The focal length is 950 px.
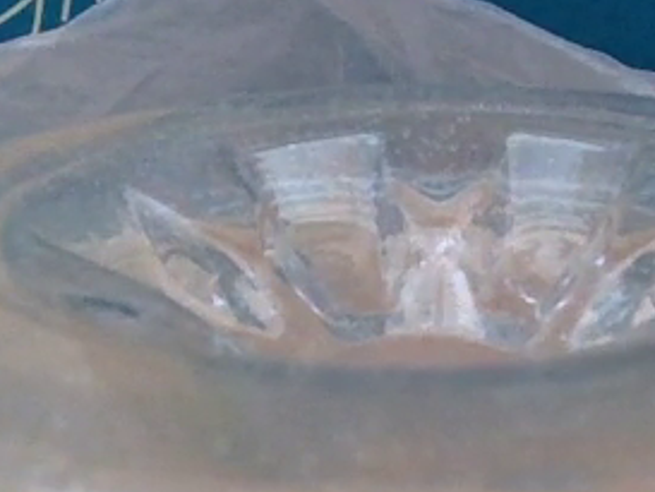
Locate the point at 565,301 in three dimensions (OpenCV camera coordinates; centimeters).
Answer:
(3.5, 0.8, 13.8)

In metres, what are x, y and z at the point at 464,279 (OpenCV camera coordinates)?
(0.021, 0.005, 0.143)

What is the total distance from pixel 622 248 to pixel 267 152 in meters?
0.058

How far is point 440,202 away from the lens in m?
0.149

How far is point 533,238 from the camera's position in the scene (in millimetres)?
145

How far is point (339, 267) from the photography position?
145 mm

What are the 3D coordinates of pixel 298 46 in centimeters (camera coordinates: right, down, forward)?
(-0.5, -3.5, 17.5)

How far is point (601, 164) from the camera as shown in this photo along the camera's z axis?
148mm

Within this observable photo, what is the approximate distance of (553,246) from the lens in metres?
0.143

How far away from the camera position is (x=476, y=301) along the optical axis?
141mm

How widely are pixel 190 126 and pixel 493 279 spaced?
0.056m

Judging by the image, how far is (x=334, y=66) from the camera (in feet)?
0.572

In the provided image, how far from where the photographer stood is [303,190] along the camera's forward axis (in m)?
0.150

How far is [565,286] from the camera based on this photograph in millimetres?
139
